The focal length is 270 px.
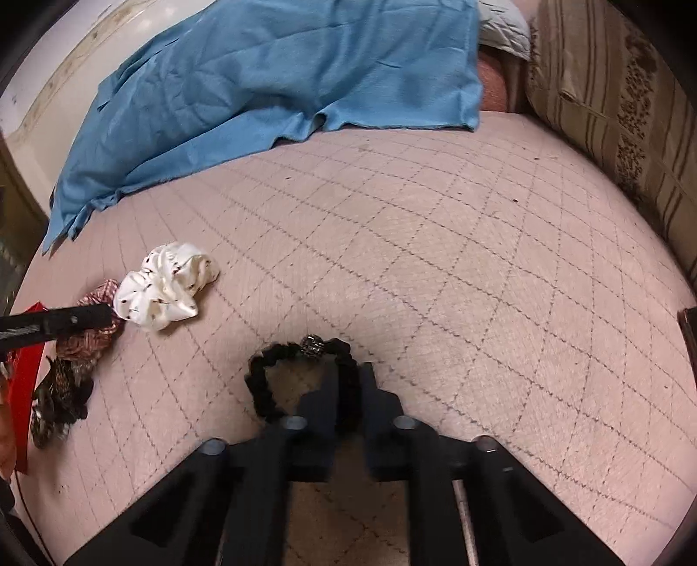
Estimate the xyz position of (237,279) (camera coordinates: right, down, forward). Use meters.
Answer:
(-0.076, -0.015, 0.179)

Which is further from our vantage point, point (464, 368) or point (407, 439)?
point (464, 368)

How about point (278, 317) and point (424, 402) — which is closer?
point (424, 402)

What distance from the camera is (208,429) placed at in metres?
0.120

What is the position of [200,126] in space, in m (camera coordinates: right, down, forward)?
(-0.231, -0.280, 0.317)

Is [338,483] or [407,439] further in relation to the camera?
[338,483]

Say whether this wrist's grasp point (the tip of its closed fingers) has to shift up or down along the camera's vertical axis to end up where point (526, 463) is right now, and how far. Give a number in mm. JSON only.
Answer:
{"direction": "down", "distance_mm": 38}

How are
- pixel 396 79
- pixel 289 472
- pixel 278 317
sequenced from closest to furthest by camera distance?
pixel 289 472 → pixel 278 317 → pixel 396 79

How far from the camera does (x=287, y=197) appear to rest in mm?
226

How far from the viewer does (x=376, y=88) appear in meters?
0.305

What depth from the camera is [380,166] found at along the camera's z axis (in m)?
0.234

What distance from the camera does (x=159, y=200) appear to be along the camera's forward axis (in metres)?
0.291

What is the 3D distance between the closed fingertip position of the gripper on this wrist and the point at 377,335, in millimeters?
26

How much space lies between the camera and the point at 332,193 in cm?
21.7

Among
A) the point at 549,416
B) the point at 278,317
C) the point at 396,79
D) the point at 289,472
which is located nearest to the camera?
the point at 289,472

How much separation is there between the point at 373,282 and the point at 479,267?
6.8 centimetres

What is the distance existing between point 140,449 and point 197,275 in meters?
0.123

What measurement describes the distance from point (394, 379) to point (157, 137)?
0.505 m

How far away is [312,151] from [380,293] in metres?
0.220

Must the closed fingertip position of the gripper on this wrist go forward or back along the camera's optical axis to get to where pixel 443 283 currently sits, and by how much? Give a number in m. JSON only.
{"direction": "forward", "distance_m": 0.020}

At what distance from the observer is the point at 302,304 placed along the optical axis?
0.517 ft

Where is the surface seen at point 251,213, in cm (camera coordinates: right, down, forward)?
(-8.3, -7.9, 22.2)

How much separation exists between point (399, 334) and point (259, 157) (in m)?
0.290

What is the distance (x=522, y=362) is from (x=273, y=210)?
0.215 m

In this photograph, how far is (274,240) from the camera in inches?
7.70

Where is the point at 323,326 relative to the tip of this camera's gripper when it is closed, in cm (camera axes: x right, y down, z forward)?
(-1.2, -2.2, 1.8)

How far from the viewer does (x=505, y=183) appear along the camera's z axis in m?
0.194
